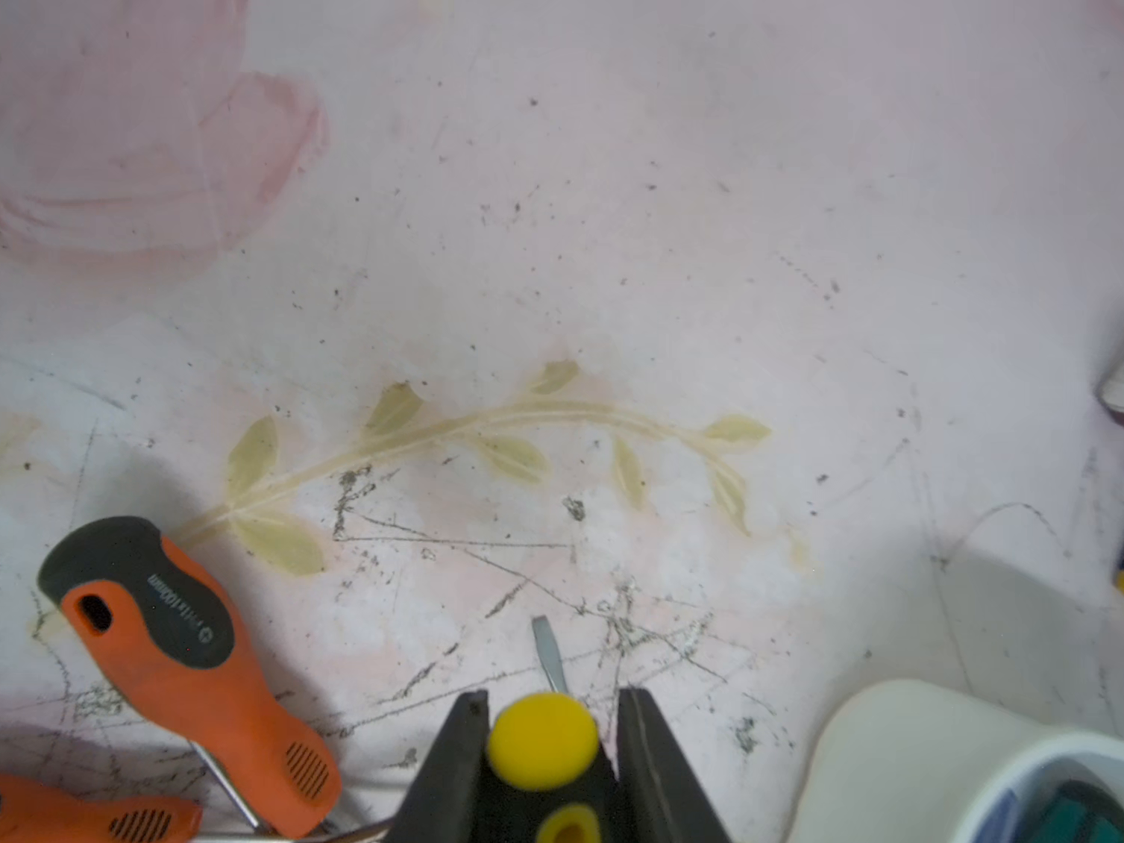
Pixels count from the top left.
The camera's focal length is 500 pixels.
the orange-handled screwdriver at (151, 613) overall length (cm): 10
distance camera to the orange-handled screwdriver at (151, 613) (cm): 13
